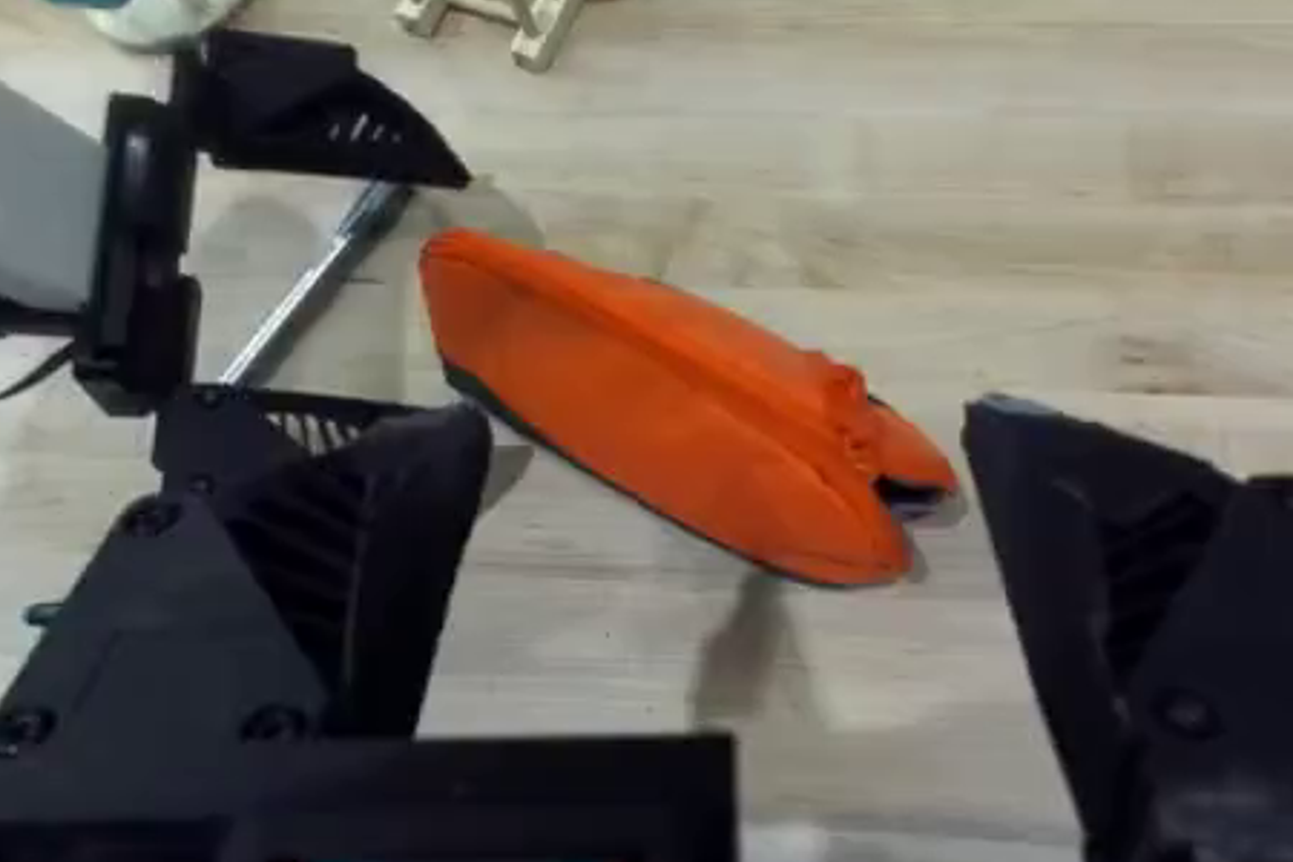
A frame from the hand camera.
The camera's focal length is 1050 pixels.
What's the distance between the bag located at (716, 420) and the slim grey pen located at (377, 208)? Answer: 0.23 m
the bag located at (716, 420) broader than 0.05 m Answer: yes
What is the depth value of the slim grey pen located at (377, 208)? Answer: 0.51 m
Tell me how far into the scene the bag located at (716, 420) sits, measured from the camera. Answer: 0.38 m
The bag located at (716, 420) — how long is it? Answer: 0.20 m
